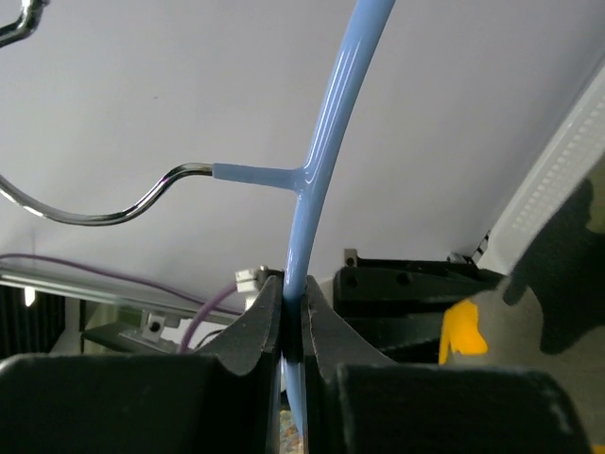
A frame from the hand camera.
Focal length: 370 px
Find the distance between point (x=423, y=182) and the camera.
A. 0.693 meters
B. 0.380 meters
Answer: A
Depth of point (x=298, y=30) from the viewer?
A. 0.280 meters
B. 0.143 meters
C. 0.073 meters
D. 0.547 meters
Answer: D
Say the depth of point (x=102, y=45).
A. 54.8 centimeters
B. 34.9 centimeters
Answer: A
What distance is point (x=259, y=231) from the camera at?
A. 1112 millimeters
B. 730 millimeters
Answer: B
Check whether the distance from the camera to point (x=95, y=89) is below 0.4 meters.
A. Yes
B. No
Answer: B
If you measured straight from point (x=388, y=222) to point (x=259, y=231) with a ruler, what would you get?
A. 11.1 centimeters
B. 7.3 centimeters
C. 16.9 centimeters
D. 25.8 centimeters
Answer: D
